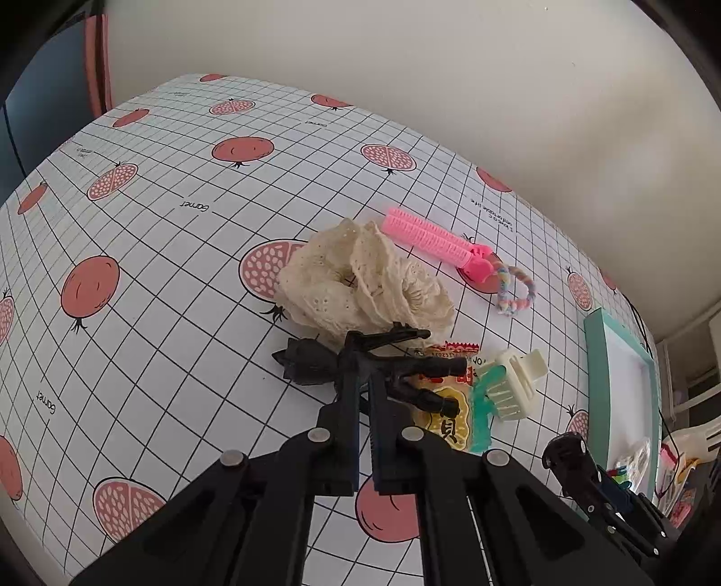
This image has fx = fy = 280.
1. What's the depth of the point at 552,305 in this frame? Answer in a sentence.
The picture puts the point at 552,305 at a depth of 261 mm.
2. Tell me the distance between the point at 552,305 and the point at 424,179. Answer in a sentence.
The distance from the point at 552,305 to the point at 424,179 is 211 mm.
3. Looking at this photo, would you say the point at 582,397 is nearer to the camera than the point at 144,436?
nope
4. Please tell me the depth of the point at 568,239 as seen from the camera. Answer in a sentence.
From the lens, the point at 568,239 is about 351 mm away.
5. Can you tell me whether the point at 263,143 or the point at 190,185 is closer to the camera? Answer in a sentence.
The point at 263,143 and the point at 190,185 differ in depth, and the closer of them is the point at 190,185.
